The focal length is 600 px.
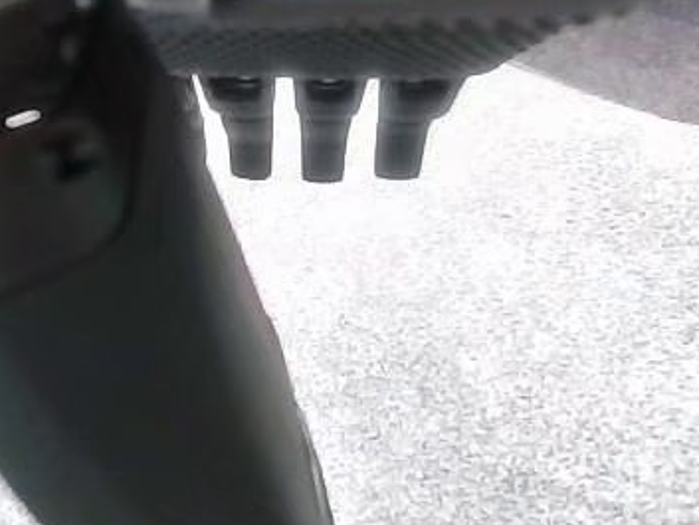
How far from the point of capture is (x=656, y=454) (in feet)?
1.420

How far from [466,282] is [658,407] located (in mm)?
158

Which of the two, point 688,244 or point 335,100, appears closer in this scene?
point 335,100

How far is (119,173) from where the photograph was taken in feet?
0.195

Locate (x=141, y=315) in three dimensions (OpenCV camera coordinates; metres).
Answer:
(-0.024, 0.006, 0.066)

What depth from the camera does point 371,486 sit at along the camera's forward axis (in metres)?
0.458

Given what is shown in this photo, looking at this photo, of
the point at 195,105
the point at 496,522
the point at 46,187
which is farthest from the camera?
the point at 496,522

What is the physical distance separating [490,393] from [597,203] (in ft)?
0.626

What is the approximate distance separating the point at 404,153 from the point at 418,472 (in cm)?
34.9

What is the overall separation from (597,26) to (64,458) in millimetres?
680

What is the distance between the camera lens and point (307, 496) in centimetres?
9.6

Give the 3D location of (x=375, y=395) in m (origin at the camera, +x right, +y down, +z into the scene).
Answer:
(0.018, 0.105, 0.488)

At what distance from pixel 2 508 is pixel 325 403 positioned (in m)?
0.294

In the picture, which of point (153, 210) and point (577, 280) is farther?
point (577, 280)

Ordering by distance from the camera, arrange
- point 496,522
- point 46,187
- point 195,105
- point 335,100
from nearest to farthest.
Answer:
1. point 46,187
2. point 195,105
3. point 335,100
4. point 496,522

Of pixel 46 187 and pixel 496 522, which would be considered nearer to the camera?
pixel 46 187

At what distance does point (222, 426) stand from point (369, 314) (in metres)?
0.449

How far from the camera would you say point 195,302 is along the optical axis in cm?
7.1

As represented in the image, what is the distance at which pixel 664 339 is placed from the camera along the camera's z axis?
1.531ft

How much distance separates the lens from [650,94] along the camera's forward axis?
1.893 ft

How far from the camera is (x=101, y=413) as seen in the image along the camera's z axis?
6.9 cm

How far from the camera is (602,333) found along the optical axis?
1.564ft

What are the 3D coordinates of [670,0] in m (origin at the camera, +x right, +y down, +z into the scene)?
(0.315, -0.261, 0.623)
